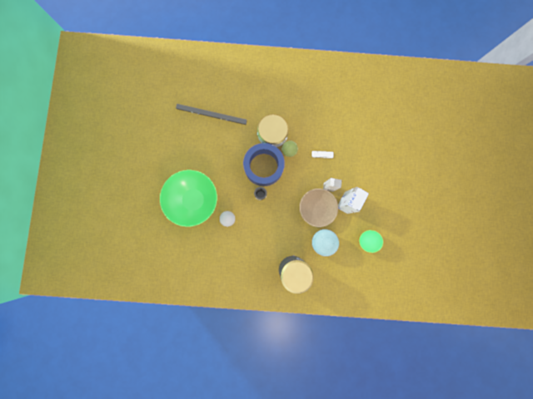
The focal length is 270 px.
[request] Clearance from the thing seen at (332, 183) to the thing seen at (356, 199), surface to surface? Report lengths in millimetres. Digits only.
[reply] 30
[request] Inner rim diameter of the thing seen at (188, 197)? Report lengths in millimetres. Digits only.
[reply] 142
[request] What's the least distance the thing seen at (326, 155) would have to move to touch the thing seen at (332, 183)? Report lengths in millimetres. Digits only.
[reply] 71
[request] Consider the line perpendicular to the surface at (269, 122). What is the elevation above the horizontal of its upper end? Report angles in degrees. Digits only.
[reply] 90
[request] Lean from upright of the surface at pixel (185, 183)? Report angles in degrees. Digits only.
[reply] 54
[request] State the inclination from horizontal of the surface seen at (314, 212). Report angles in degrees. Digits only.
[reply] 2
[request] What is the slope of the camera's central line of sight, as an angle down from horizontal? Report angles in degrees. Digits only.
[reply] 84
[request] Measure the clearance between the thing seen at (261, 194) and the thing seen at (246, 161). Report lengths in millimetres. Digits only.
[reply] 9
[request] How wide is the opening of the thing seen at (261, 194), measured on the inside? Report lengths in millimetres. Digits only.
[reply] 25
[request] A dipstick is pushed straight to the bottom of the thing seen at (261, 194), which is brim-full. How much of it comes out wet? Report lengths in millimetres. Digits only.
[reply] 44
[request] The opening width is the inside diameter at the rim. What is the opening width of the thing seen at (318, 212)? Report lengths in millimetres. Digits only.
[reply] 96
